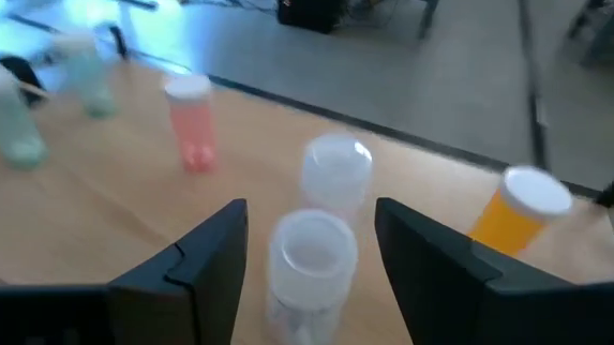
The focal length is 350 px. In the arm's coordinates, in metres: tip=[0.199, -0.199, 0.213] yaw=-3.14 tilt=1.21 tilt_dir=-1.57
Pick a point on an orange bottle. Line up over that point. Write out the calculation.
Orange bottle: pixel (520, 211)
Spot straight below the gripper: (303, 320)
Gap right in the image ≈ 0.088 m
Gap up in the image ≈ 0.022 m
Image right, in the arm's axes = (cos(yaw), sin(yaw)) = (cos(-3.14), sin(-3.14)) = (-1.000, -0.002)
Image up, in the arm's axes = (-sin(yaw), cos(yaw)) = (0.002, -1.000)
Move = gap right × image right + gap up × image up = 0.088 × (-1.000, -0.002) + 0.022 × (0.002, -1.000) = (-0.088, -0.022) m
Goal = tip + move = (0.199, -0.199) + (-0.088, -0.022) = (0.111, -0.221) m
Length of the move = √((-0.088)² + (-0.022)²) = 0.091 m
Lined up before the move (within 0.02 m)? 0.091 ≥ 0.02, so no
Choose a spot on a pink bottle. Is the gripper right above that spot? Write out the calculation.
Pink bottle: pixel (190, 120)
Spot straight below the gripper: (303, 320)
Gap right in the image ≈ -0.064 m
Gap up in the image ≈ 0.093 m
Image right, in the arm's axes = (cos(yaw), sin(yaw)) = (cos(-3.14), sin(-3.14)) = (-1.000, -0.002)
Image up, in the arm's axes = (-sin(yaw), cos(yaw)) = (0.002, -1.000)
Move = gap right × image right + gap up × image up = -0.064 × (-1.000, -0.002) + 0.093 × (0.002, -1.000) = (0.064, -0.093) m
Goal = tip + move = (0.199, -0.199) + (0.064, -0.093) = (0.263, -0.292) m
Length of the move = √(0.064² + (-0.093)²) = 0.113 m
Lined up (within 0.02 m)? 0.113 ≥ 0.02, so no
